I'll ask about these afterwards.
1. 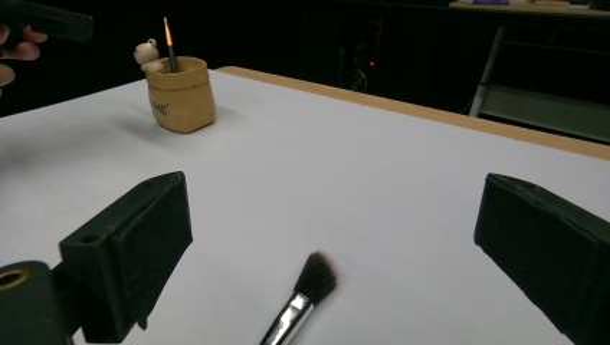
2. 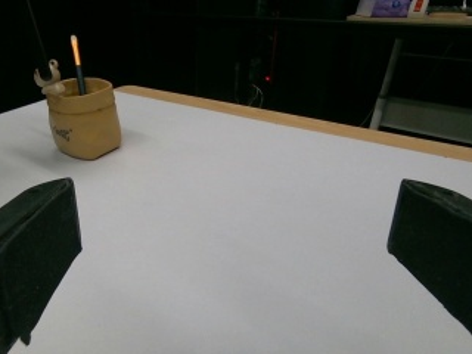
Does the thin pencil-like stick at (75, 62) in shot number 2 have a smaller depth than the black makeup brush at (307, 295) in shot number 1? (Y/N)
N
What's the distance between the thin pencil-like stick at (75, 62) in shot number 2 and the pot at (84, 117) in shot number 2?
7.6 cm
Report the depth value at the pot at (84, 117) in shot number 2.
34.7 cm
